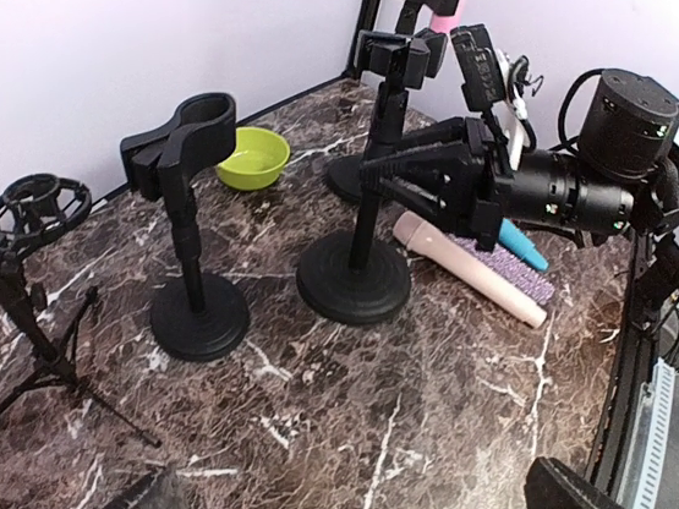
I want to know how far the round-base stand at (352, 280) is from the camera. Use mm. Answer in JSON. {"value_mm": 376}
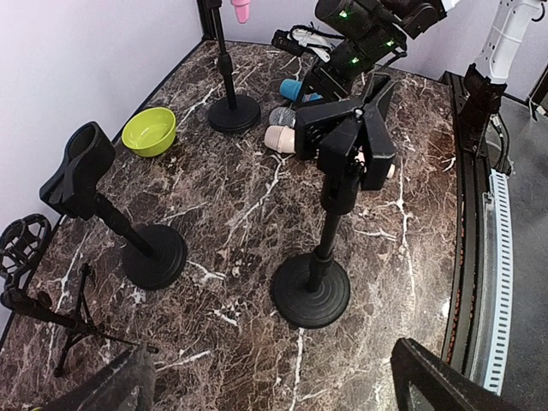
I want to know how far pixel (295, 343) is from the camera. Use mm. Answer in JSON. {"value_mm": 366}
